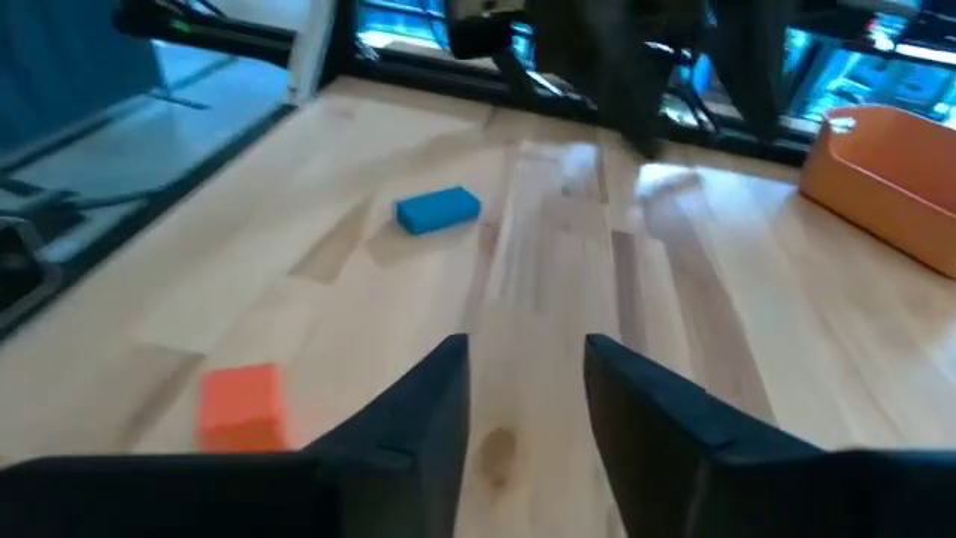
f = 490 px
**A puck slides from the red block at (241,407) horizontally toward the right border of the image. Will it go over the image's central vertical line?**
yes

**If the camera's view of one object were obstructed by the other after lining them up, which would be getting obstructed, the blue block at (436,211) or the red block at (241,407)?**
the blue block

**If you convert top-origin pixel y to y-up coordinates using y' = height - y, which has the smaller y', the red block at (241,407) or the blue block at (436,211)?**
the red block

